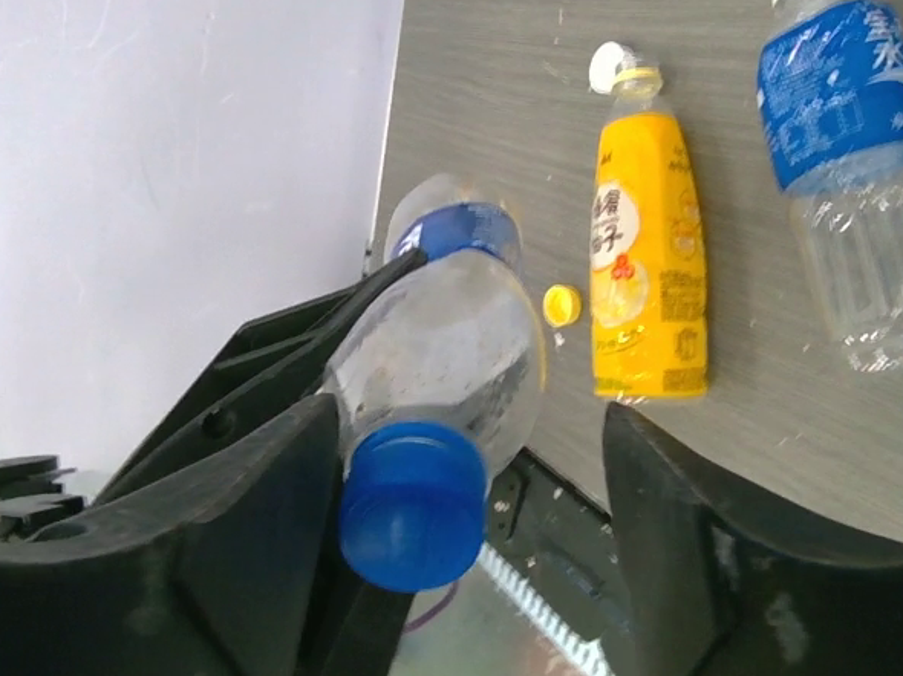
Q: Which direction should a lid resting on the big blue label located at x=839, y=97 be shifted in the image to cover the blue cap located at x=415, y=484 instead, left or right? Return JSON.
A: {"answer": "left"}
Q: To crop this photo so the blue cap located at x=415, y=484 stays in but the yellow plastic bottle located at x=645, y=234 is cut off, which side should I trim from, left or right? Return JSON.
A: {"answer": "right"}
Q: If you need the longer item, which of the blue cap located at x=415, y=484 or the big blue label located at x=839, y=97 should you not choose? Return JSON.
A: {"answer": "the blue cap"}
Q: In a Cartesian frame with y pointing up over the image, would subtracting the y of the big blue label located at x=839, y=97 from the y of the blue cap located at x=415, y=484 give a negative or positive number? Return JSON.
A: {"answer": "negative"}
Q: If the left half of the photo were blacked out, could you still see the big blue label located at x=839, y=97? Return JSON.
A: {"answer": "yes"}
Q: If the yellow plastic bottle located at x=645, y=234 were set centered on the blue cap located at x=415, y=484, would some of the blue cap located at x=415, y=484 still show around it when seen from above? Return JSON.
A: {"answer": "no"}
